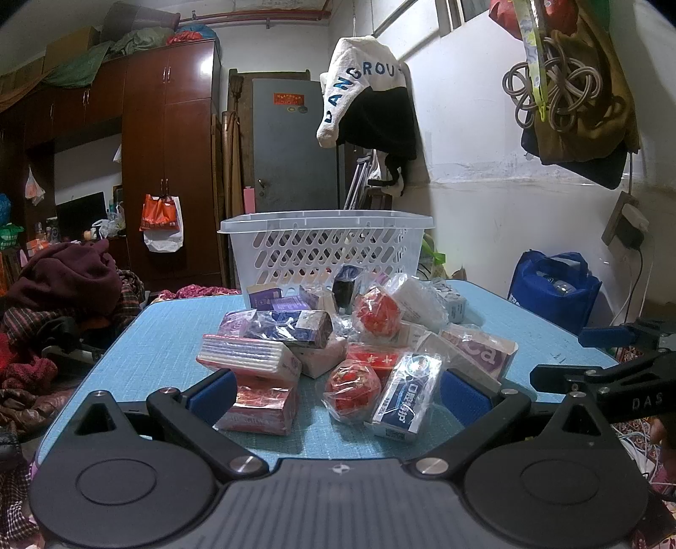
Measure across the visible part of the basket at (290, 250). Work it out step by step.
Real size ≈ 24.8 cm
Opposite edges: (235, 258), (422, 236)
Apparent size = √((422 - 235)² + (258 - 236)²) = 188 px
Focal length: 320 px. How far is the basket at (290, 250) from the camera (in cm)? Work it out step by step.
Distance from the camera = focal length × real size / apparent size = 320 × 24.8 / 188 = 42.2 cm
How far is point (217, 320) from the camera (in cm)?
40.4
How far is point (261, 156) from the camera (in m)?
2.480
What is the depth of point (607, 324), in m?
0.566
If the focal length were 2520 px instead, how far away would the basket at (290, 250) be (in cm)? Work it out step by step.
Distance from the camera = focal length × real size / apparent size = 2520 × 24.8 / 188 = 332.4 cm
